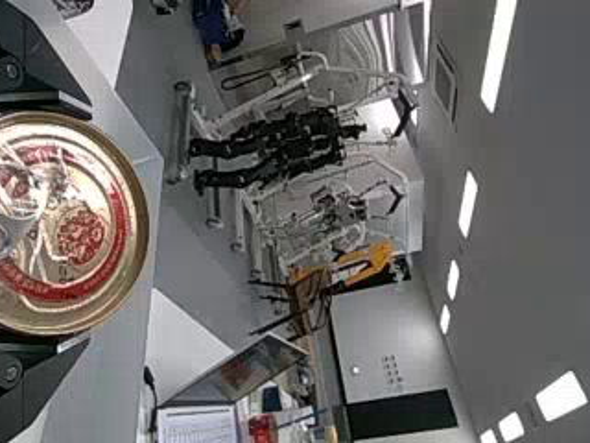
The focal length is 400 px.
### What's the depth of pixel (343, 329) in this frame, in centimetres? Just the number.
759.5

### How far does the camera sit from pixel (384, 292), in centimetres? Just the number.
767.1

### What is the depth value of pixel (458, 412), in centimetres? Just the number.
715.8

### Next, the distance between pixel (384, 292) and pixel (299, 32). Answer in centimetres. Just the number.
493.0

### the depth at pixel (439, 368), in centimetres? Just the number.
718.6

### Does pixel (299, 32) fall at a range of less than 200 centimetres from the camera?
nope

